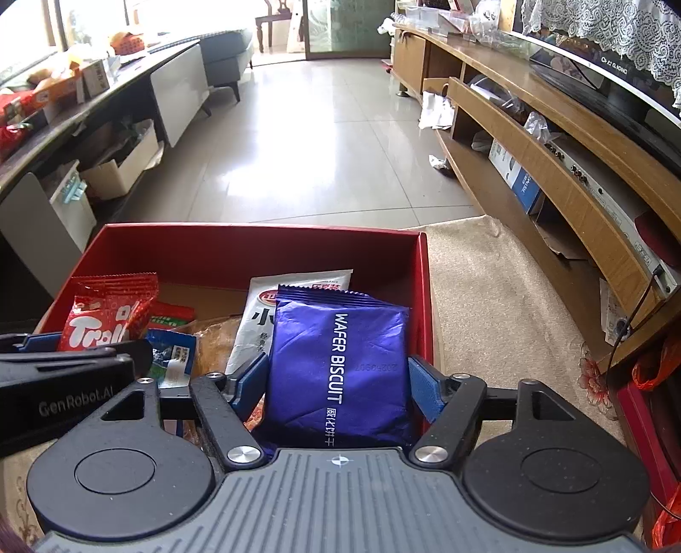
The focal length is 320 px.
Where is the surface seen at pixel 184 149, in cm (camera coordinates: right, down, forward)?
(-57.8, -51.7, 100.2)

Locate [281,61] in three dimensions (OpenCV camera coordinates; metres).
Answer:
(-0.437, -1.689, 1.904)

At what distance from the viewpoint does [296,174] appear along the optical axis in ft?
2.789

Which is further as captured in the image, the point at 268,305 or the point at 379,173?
the point at 379,173

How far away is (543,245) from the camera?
1.640ft

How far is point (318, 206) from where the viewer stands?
29.83 inches

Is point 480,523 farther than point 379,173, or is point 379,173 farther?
point 379,173

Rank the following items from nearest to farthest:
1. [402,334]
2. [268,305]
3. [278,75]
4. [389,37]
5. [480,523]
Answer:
[480,523], [402,334], [268,305], [278,75], [389,37]

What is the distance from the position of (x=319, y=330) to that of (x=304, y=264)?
0.339 feet

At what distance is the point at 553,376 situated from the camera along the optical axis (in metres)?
0.201

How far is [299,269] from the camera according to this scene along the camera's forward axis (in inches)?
9.16

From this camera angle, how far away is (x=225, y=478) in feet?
0.158

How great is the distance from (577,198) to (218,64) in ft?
4.838

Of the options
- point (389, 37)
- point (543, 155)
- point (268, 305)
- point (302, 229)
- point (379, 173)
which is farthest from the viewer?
point (389, 37)

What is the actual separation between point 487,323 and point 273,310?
16.4 cm

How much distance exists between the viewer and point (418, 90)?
98.9 centimetres

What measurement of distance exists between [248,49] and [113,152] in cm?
113.9

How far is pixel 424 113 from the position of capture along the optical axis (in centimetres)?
82.2

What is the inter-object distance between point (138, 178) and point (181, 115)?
379 millimetres

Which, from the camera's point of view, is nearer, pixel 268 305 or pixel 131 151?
pixel 268 305

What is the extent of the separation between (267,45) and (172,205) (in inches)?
104.12

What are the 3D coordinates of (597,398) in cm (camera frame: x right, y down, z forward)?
(20.9, 9.0, 18.3)

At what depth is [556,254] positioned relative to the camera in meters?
0.486
